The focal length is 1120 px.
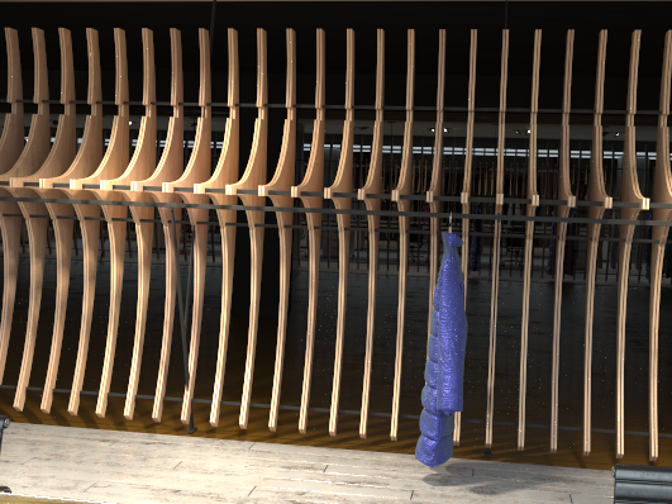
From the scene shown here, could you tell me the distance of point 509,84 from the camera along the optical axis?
42.7 ft

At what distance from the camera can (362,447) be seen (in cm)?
687

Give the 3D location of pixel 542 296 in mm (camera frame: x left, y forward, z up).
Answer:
(-2423, 13477, -528)

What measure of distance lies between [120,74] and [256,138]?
0.98m

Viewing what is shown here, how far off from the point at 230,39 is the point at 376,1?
163cm

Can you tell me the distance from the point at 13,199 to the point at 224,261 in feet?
4.41

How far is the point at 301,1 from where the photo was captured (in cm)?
816

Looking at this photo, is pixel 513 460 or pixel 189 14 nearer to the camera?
pixel 513 460

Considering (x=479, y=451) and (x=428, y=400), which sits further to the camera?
(x=479, y=451)

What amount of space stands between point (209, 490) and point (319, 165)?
219cm

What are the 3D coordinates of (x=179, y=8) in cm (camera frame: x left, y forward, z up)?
(121, 858, 188)

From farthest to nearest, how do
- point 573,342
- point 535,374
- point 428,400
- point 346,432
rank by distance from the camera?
point 573,342 > point 535,374 > point 346,432 > point 428,400

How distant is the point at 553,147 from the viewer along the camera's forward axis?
13.4 m

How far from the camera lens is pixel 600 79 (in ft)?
21.7

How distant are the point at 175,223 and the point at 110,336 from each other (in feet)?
3.47

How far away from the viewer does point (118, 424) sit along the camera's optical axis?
7.16 m

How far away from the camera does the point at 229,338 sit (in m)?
11.4

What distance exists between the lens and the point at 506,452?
6924 millimetres

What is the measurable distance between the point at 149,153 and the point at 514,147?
7.19 metres

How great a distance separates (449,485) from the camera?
6029 mm

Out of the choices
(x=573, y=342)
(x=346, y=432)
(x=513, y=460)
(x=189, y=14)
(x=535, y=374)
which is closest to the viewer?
(x=513, y=460)

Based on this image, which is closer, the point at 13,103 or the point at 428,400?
the point at 428,400

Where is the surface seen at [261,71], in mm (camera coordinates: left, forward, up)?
(460, 6865, 1109)
